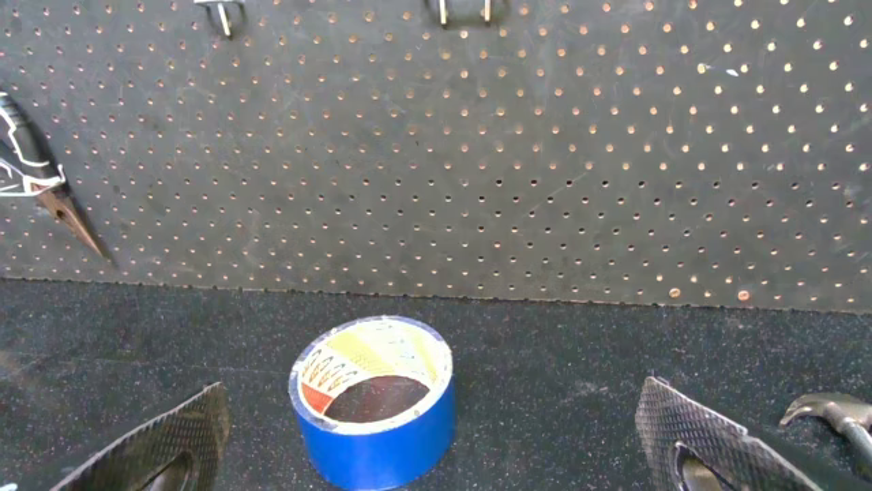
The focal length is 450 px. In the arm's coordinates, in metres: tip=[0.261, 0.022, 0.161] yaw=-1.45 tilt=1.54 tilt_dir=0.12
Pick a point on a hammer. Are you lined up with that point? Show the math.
Hammer: pixel (824, 411)
Going straight down, the gripper lands: below the picture
Error right in the picture ≈ 0.219 m
Error up in the picture ≈ 0.108 m
Picture right, in the arm's axes = (cos(yaw), sin(yaw)) = (cos(-1.45), sin(-1.45)) = (0.121, -0.993)
Picture up, in the arm's axes = (-sin(yaw), cos(yaw)) = (0.993, 0.121)
Move = error right × picture right + error up × picture up = 0.219 × (0.121, -0.993) + 0.108 × (0.993, 0.121) = (0.134, -0.204) m
New position = tip + move = (0.261, 0.022) + (0.134, -0.204) = (0.395, -0.182) m
Distance to move = √(0.134² + (-0.204)²) = 0.244 m
Lined up (within 0.02 m)? 0.244 ≥ 0.02, so no
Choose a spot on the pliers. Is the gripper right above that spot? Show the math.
Pliers: pixel (41, 179)
Going straight down, the gripper lands: below the picture
Error right in the picture ≈ -0.342 m
Error up in the picture ≈ 0.281 m
Picture right, in the arm's axes = (cos(yaw), sin(yaw)) = (cos(-1.45), sin(-1.45)) = (0.121, -0.993)
Picture up, in the arm's axes = (-sin(yaw), cos(yaw)) = (0.993, 0.121)
Move = error right × picture right + error up × picture up = -0.342 × (0.121, -0.993) + 0.281 × (0.993, 0.121) = (0.238, 0.374) m
New position = tip + move = (0.261, 0.022) + (0.238, 0.374) = (0.499, 0.396) m
Distance to move = √(0.238² + 0.374²) = 0.443 m
Lined up (within 0.02 m)? 0.443 ≥ 0.02, so no
